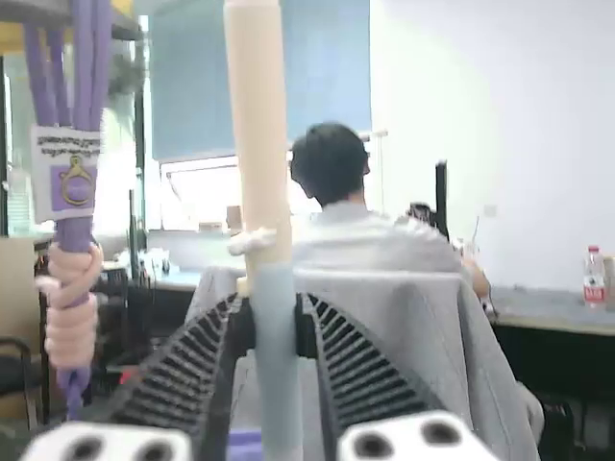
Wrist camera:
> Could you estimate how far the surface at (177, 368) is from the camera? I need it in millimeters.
about 98 millimeters
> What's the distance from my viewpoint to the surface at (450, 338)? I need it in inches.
about 24.5 inches
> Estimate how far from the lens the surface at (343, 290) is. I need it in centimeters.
about 69.1 centimeters
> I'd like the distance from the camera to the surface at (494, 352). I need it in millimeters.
about 632 millimeters
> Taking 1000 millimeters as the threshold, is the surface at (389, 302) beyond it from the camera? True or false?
false
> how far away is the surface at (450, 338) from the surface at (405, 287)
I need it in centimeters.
about 9.5 centimeters
